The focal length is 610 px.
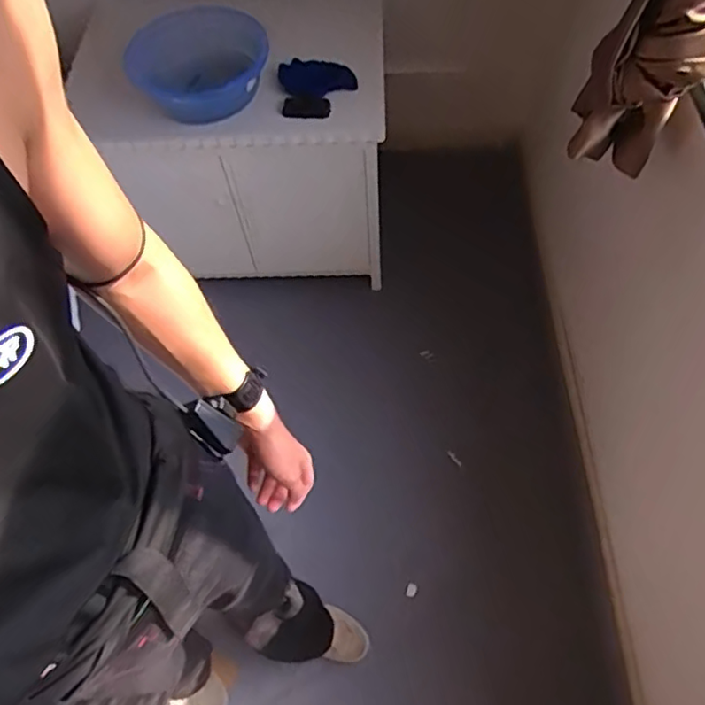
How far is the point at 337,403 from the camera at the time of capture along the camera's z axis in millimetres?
1823

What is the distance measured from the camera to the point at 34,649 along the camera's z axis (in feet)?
1.35

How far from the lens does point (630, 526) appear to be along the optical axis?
1460 mm

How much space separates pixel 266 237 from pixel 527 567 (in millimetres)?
1099

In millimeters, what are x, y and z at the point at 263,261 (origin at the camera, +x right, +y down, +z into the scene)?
(-262, -267, 1782)

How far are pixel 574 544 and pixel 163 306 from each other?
1307 mm

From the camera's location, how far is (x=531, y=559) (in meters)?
1.52

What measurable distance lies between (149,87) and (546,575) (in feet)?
4.89

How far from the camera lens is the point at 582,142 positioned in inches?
41.60

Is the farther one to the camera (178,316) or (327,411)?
(327,411)

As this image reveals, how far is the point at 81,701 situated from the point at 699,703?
1.25 metres

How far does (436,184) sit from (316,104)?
632 mm

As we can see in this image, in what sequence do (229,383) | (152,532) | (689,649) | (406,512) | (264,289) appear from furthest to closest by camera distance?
(264,289)
(406,512)
(689,649)
(229,383)
(152,532)

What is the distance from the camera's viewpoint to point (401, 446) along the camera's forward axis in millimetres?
1740

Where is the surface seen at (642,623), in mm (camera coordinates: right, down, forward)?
(656, 614, 1372)

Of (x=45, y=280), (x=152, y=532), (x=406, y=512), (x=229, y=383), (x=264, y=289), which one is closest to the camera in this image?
(x=45, y=280)

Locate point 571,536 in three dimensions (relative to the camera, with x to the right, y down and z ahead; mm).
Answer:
(546, 458, 1511)

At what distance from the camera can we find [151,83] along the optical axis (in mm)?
1378

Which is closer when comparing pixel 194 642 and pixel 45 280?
pixel 45 280

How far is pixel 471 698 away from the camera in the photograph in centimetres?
140.0

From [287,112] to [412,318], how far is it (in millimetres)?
724

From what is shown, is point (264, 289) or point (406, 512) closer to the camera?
point (406, 512)

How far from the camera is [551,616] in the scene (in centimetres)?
145.3
